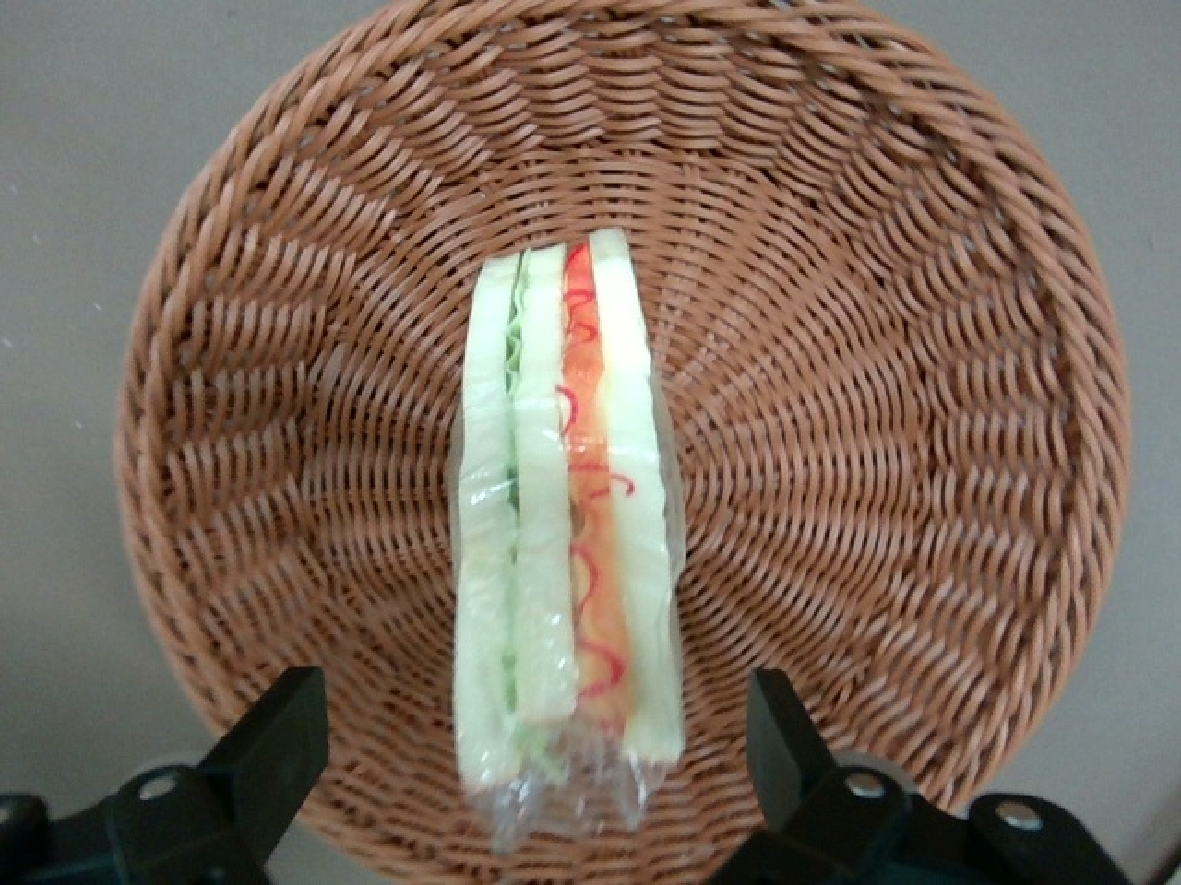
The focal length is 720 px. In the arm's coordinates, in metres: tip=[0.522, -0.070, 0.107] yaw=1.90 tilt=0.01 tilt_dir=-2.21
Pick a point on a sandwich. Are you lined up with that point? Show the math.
Sandwich: at (565, 555)
Where the gripper would land: (542, 681)
Error right in the image ~ 0.007 m
Error up in the image ~ 0.032 m
Image right, in the arm's axes = (cos(yaw), sin(yaw)) = (cos(1.90), sin(1.90)) = (-0.323, 0.946)
Image up, in the arm's axes = (-sin(yaw), cos(yaw)) = (-0.946, -0.323)
Move = error right * image right + error up * image up = 0.007 * (-0.323, 0.946) + 0.032 * (-0.946, -0.323) = (-0.033, -0.004) m
Target = tip + move = (0.522, -0.070) + (-0.033, -0.004) = (0.489, -0.074) m
Distance to move = sqrt((-0.033)**2 + (-0.004)**2) = 0.033 m
Lined up (within 0.02 m)? 0.033 >= 0.02, so no
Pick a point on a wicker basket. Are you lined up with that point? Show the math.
Wicker basket: at (886, 277)
Where the gripper would land: (542, 681)
Error right in the image ~ 0.110 m
Error up in the image ~ 0.097 m
Image right, in the arm's axes = (cos(yaw), sin(yaw)) = (cos(1.90), sin(1.90)) = (-0.323, 0.946)
Image up, in the arm's axes = (-sin(yaw), cos(yaw)) = (-0.946, -0.323)
Move = error right * image right + error up * image up = 0.110 * (-0.323, 0.946) + 0.097 * (-0.946, -0.323) = (-0.127, 0.073) m
Target = tip + move = (0.522, -0.070) + (-0.127, 0.073) = (0.395, 0.003) m
Distance to move = sqrt((-0.127)**2 + 0.073**2) = 0.146 m
Lined up (within 0.02 m)? 0.146 >= 0.02, so no
